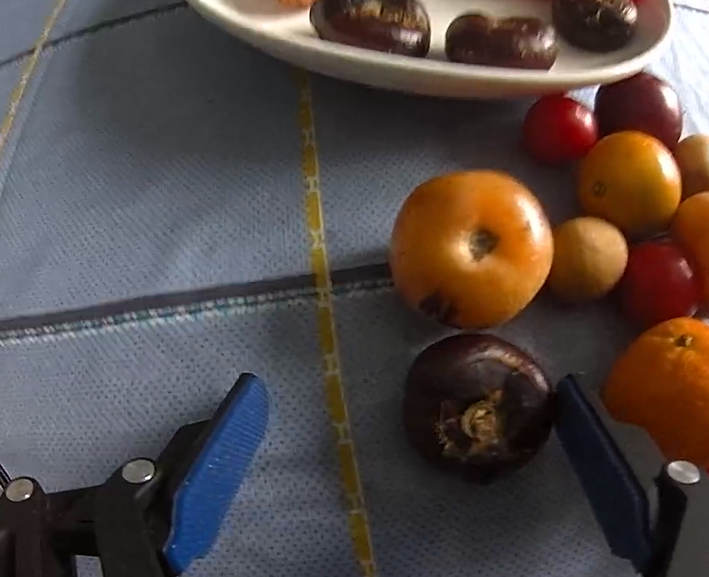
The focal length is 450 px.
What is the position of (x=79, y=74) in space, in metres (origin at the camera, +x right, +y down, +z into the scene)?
(-0.141, -0.102, 0.177)

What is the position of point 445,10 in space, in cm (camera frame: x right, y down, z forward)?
(3.8, -12.6, 17.5)

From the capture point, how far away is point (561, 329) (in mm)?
134

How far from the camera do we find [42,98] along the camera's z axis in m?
0.172

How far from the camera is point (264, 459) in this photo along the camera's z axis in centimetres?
12.2

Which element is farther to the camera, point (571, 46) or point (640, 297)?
point (571, 46)

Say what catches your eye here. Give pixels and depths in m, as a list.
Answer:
- dark purple mangosteen [478, 404]: 0.107 m
- large yellow-orange fruit [469, 247]: 0.110 m
- orange [682, 387]: 0.090 m

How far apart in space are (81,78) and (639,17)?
0.908 feet

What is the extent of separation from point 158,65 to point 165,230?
3.51 inches

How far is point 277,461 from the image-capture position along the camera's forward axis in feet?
0.399

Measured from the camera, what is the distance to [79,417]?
0.408 ft

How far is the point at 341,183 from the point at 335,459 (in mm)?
90

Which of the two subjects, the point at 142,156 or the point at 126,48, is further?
the point at 126,48

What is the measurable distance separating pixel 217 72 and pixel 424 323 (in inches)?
5.36

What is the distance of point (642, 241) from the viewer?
12.6 cm

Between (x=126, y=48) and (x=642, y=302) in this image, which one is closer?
(x=642, y=302)

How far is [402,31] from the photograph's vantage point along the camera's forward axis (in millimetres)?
138

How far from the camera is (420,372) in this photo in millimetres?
113
